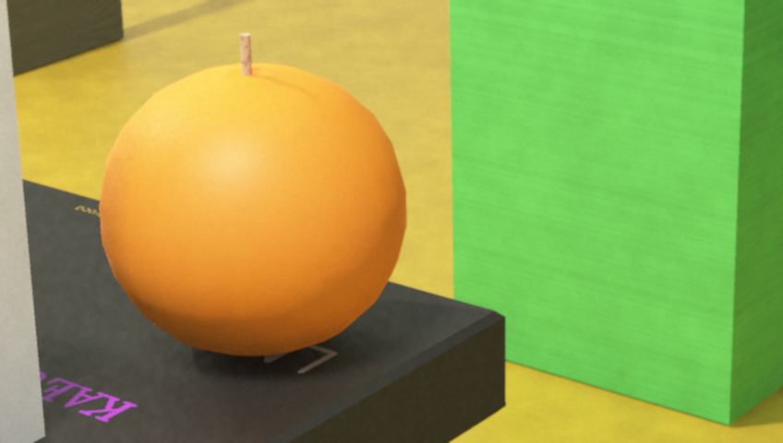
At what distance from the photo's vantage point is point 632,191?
2062 mm

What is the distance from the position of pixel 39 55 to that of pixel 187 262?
272.4cm

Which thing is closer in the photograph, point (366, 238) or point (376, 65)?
point (366, 238)

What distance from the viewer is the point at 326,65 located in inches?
125.14

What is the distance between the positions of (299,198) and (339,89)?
1.59 inches

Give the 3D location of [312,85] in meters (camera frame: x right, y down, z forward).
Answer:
(-0.019, -0.033, 0.538)

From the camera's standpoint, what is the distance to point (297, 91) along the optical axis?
533mm

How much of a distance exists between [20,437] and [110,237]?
0.056 metres

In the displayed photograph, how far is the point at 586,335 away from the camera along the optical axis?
2.148 m

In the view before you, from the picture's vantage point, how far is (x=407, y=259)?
2.485 m

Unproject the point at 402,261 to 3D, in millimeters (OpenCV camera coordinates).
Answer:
(12, 45, 2480)

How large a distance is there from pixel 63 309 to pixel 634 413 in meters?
1.567

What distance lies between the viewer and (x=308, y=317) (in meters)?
0.529

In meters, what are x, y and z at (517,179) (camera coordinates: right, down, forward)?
(0.122, -0.041, 2.142)

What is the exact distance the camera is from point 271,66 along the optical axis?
549 mm

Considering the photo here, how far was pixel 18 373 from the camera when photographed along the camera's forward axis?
505mm

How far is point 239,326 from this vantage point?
52.7cm

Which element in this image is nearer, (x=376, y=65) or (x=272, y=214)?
(x=272, y=214)

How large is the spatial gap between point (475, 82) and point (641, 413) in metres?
0.356

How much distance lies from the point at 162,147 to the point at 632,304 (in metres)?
1.605

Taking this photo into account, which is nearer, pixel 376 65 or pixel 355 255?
pixel 355 255
